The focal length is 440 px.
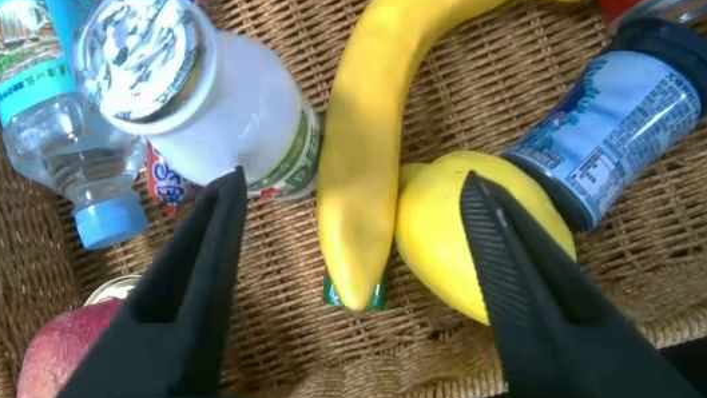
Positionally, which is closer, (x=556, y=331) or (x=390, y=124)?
(x=556, y=331)

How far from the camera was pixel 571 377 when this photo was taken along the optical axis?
74mm

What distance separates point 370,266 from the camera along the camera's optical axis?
0.17m

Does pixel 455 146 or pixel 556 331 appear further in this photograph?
pixel 455 146

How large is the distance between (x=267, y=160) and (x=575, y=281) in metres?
0.10

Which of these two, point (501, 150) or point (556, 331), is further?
point (501, 150)

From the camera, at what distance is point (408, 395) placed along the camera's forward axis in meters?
0.17

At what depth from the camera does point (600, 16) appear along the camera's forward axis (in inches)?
8.94

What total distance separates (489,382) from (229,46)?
0.15 metres

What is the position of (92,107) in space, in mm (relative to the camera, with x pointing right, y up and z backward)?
(-125, 44, -200)

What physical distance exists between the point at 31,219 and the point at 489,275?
24.0 cm

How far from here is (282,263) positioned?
0.771 feet

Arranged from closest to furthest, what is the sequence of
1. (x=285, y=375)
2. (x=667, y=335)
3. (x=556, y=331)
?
(x=556, y=331) < (x=667, y=335) < (x=285, y=375)

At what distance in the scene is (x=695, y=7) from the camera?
0.635ft

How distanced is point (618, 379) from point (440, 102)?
0.18 m

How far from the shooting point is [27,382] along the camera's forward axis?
143mm

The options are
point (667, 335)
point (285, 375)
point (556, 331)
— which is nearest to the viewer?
point (556, 331)

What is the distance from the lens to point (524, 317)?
3.55 inches

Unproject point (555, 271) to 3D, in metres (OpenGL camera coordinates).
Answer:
(0.042, -0.015, -0.094)

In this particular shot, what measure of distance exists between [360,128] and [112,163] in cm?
12.9

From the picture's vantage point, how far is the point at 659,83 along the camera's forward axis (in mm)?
179

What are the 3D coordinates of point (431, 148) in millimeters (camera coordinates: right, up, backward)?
(40, 26, -233)

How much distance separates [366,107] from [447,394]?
0.12 m
